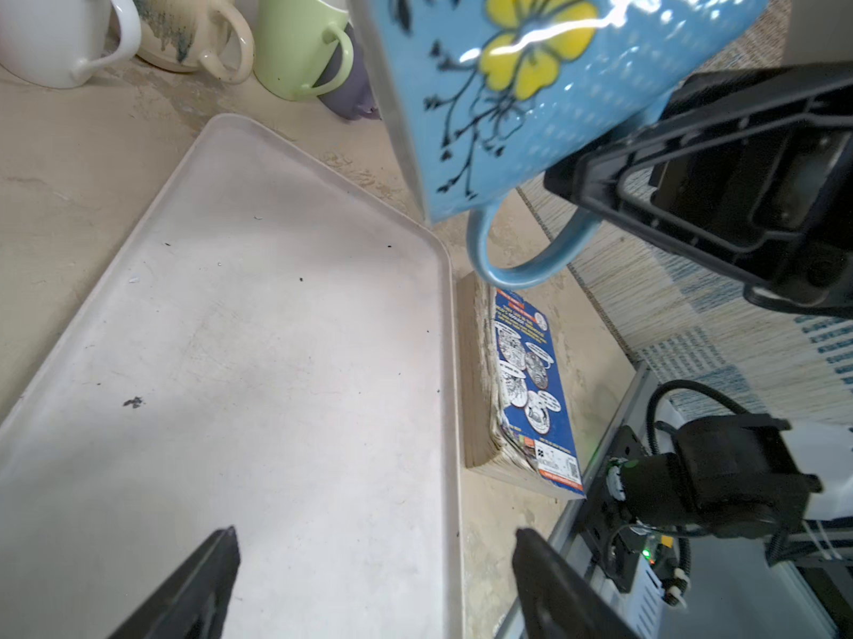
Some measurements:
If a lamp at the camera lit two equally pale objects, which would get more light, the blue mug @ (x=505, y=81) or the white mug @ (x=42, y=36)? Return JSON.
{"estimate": "the blue mug"}
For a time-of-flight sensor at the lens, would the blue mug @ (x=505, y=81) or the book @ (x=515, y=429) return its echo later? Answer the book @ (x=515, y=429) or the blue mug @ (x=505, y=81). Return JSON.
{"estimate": "the book"}
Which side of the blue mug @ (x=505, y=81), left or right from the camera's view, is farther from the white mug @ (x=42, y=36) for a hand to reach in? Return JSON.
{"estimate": "right"}
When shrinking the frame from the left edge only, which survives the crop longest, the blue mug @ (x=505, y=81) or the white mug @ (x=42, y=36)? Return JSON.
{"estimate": "the blue mug"}
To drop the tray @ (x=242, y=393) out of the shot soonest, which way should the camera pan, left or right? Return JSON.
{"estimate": "right"}
